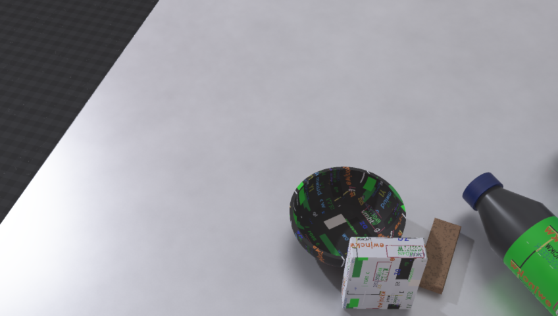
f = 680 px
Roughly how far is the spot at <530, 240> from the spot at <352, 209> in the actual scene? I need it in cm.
14.0
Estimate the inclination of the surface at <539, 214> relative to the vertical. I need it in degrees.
83
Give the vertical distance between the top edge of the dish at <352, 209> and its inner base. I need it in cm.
2.8
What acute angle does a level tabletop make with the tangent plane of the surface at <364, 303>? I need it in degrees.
90
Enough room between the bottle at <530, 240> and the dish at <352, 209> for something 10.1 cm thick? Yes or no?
no
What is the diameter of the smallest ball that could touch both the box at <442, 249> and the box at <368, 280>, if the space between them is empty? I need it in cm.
0.5
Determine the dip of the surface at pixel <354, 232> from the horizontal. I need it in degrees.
0
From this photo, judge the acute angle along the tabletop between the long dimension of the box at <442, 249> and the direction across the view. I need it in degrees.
67
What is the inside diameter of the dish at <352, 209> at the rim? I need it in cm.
8.4
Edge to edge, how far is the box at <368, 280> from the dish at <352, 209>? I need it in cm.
0.5
